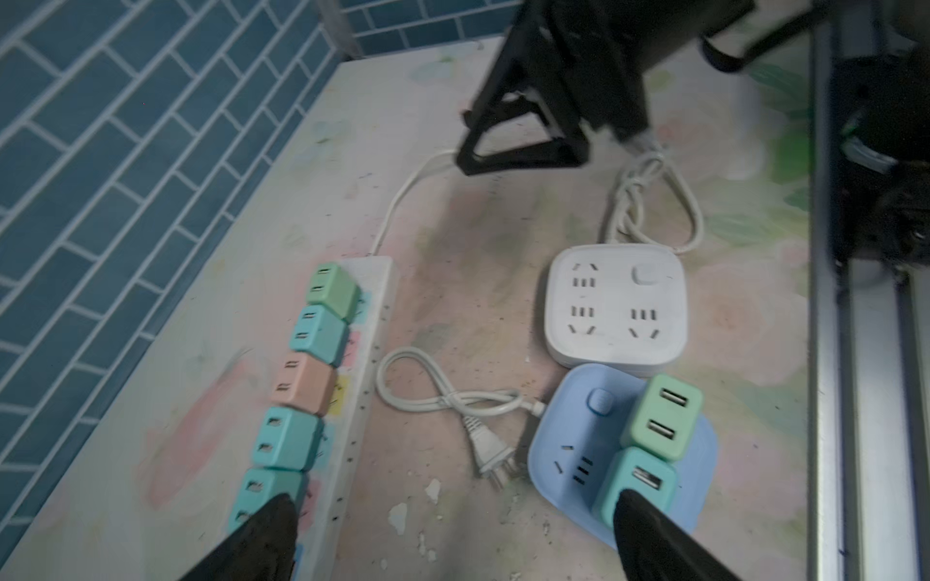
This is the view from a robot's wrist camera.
toward the green cube at (661, 422), the camera-relative depth direction for the white socket block at (616, 306): closer
Toward the green cube at (661, 422), the white socket block at (616, 306) must move in the image in this vertical direction: down.
The correct sideways move for the gripper to avoid the white socket block at (616, 306) is to the left.
In the image, the sideways direction toward the green cube at (661, 422) for the gripper is right.
